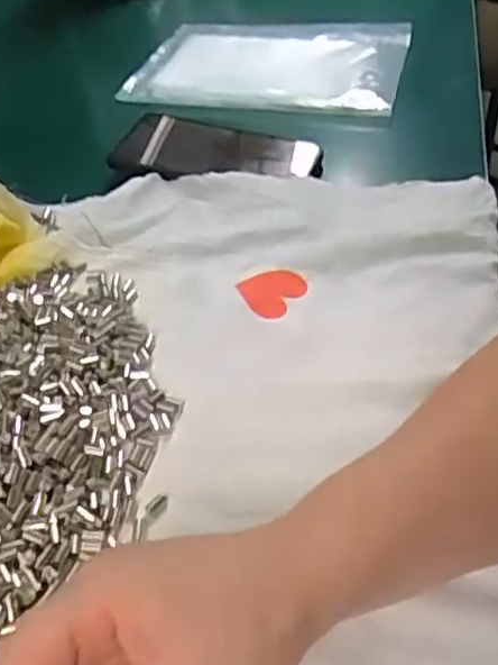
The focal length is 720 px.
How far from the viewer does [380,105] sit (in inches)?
24.69

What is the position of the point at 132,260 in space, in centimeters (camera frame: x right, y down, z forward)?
(-8.0, -5.0, 49.3)

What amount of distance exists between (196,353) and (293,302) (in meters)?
0.074

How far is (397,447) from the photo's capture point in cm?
29.8

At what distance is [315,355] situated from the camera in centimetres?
41.7

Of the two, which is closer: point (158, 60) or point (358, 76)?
point (358, 76)

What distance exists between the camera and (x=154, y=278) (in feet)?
1.582

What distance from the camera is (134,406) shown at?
39.9 centimetres

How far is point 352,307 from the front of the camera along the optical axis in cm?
44.5

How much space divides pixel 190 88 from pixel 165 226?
0.225 metres

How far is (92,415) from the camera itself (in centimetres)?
39.0

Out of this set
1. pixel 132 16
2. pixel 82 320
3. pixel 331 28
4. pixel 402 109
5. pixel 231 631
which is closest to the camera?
pixel 231 631

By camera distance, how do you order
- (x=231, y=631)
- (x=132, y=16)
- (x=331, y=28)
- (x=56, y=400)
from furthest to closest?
(x=132, y=16)
(x=331, y=28)
(x=56, y=400)
(x=231, y=631)

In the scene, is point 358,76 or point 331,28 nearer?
point 358,76

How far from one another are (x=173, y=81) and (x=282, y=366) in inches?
15.75

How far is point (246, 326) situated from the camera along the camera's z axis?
44.6 centimetres

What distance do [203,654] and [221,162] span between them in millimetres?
411

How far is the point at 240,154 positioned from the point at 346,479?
354 millimetres

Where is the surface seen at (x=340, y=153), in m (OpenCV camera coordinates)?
(0.081, -0.158, 0.627)

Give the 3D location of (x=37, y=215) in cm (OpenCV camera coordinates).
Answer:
(-16.1, -8.9, 54.6)

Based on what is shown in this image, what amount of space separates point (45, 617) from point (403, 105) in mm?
534

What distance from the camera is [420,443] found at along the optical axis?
0.297 m

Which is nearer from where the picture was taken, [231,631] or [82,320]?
[231,631]
